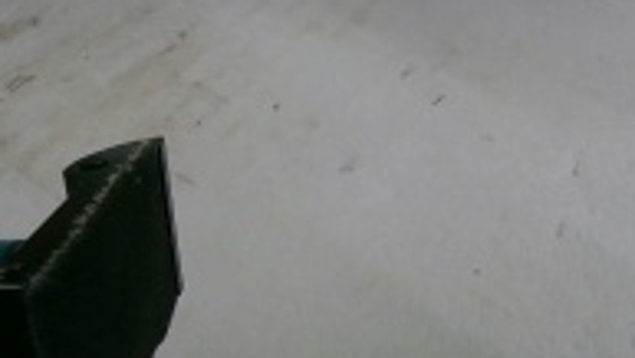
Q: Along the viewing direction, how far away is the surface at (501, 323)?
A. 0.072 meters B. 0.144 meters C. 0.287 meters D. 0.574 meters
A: B
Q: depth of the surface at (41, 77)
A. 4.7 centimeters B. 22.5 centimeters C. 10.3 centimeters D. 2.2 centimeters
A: B
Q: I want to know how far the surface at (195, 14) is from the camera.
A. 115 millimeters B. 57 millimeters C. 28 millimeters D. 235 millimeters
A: D
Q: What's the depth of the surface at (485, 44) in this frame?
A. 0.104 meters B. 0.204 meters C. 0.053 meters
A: B
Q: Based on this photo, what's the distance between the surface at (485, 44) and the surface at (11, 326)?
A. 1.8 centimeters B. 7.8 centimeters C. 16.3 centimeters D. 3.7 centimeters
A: C
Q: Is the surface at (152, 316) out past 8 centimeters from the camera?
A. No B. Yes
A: B
